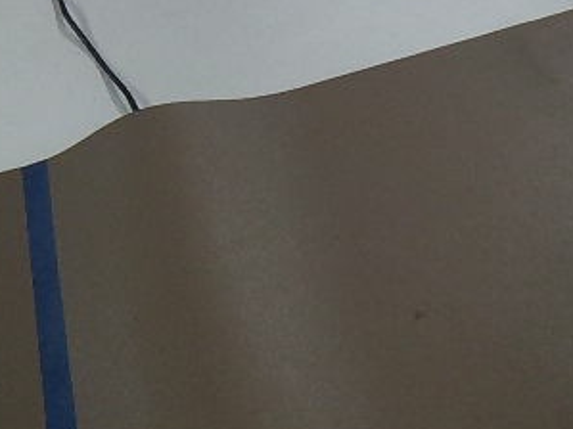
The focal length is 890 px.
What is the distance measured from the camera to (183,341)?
300 millimetres

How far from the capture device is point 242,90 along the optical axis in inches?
20.41

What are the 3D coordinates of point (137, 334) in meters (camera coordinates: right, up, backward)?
(-0.050, -0.041, -0.305)

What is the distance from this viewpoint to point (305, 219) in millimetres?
322

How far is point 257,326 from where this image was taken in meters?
0.299

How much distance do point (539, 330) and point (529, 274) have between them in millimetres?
21

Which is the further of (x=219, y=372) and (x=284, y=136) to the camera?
(x=284, y=136)

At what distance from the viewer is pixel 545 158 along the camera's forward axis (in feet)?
1.051

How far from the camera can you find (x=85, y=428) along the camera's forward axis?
11.31 inches

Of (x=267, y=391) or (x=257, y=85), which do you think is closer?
(x=267, y=391)

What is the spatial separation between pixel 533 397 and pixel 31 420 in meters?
0.160

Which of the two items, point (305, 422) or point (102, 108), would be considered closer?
point (305, 422)

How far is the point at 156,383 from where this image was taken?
0.959 ft

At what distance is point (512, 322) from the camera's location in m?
0.283

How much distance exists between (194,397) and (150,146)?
11.0 cm

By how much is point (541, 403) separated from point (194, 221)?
0.460 ft

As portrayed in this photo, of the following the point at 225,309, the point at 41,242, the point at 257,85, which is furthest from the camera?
the point at 257,85

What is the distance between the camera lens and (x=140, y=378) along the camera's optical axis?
0.294m

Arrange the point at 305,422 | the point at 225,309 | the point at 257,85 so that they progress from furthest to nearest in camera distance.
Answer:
the point at 257,85 → the point at 225,309 → the point at 305,422

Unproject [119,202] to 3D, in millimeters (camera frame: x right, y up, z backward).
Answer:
(-62, 4, -342)

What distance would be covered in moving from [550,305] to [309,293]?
8.1 cm

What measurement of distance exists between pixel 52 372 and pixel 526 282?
0.160 metres

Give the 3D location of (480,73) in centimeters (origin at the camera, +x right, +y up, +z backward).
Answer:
(7.6, 5.6, -35.1)
